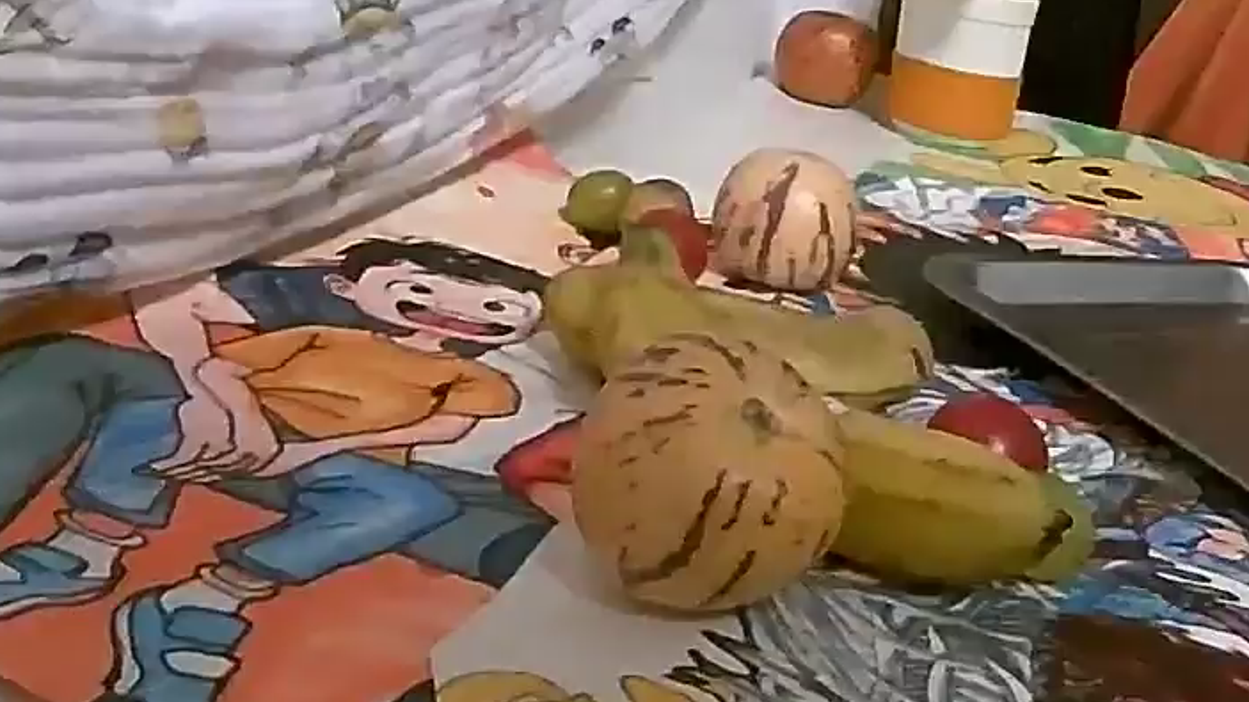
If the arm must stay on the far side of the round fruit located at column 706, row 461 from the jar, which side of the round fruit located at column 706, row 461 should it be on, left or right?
Left
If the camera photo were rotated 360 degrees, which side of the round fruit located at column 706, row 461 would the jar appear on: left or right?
Right
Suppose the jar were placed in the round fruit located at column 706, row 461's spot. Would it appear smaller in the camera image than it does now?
No
